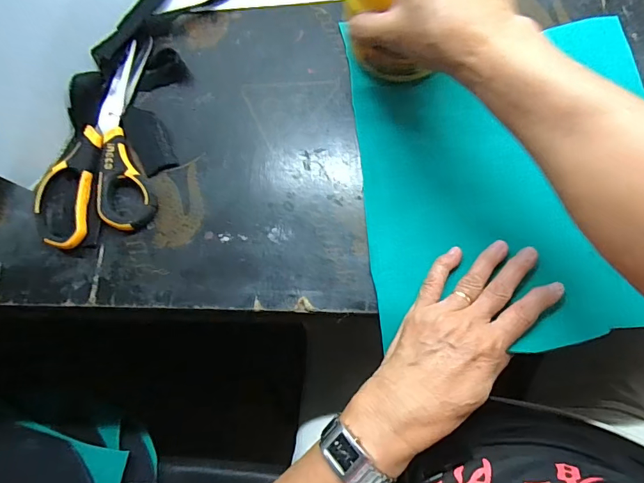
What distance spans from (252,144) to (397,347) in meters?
0.217

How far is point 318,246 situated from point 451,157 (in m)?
0.136

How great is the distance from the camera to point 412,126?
0.363m

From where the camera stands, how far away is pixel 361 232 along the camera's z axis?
350mm

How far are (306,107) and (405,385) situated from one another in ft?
0.833

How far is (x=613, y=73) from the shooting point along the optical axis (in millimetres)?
360

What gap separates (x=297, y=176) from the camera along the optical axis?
370mm

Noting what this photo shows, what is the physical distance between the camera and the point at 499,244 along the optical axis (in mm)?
324

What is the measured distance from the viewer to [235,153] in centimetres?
38.5

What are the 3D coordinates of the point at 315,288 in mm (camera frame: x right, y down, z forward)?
(-3, 39, 344)

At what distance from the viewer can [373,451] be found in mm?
262

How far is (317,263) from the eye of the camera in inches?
13.78

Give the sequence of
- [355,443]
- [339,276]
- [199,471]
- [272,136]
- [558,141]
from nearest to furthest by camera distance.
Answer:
[558,141], [355,443], [339,276], [272,136], [199,471]

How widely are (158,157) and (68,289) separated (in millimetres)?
129

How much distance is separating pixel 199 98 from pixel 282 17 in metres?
0.115

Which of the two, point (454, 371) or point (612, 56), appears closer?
point (454, 371)

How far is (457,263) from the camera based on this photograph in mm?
323

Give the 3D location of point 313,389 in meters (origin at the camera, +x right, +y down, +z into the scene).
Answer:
(-0.008, 0.188, 0.537)

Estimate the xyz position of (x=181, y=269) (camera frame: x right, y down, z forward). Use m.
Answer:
(-0.112, 0.023, 0.360)

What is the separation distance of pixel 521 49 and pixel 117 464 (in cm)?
58.3

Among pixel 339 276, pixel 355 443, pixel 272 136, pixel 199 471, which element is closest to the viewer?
pixel 355 443

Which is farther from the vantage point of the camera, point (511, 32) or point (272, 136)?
point (272, 136)

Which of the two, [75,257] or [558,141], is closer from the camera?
[558,141]
